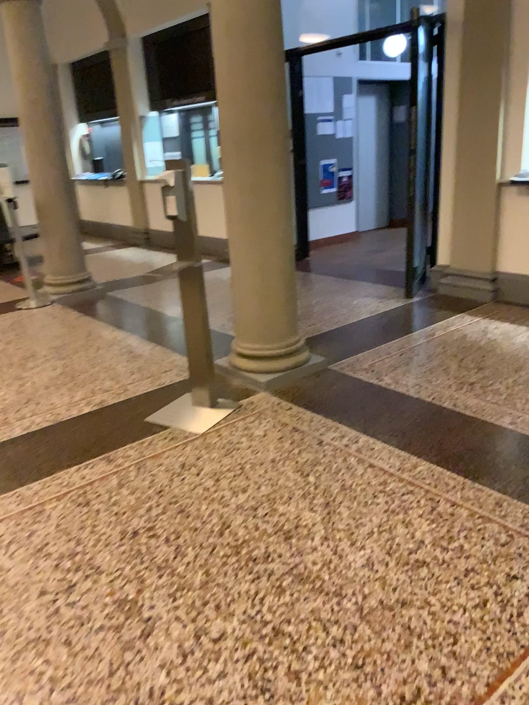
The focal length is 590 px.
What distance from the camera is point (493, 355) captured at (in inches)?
146

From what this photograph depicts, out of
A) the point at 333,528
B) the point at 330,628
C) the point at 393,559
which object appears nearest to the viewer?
the point at 330,628

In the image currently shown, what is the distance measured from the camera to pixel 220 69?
3154 millimetres

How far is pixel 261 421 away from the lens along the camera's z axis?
10.3 feet

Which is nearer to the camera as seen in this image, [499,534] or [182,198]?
[499,534]

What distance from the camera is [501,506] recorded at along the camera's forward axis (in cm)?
228

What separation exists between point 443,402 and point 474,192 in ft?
7.82

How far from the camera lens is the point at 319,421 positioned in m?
3.09

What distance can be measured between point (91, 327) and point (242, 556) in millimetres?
3327

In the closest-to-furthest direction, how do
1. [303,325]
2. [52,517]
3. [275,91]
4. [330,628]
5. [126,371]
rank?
[330,628], [52,517], [275,91], [126,371], [303,325]

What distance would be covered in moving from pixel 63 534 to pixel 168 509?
16.3 inches

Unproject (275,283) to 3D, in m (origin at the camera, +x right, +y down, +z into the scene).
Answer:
(0.07, -0.36, 3.48)

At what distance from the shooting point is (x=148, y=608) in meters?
1.89

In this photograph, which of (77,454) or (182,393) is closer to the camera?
(77,454)

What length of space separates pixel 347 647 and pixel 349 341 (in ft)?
8.72

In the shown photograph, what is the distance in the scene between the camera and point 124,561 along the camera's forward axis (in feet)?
6.95

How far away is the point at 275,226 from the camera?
3.35m

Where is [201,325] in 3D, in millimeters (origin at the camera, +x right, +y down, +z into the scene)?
(-345, -110, 3256)

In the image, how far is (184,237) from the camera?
3.00 m

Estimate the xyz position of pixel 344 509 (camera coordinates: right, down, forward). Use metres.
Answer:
(0.32, 0.66, 2.34)

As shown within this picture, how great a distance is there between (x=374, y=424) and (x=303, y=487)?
681 mm

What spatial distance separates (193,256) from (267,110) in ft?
2.97

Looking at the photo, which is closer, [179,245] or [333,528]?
[333,528]
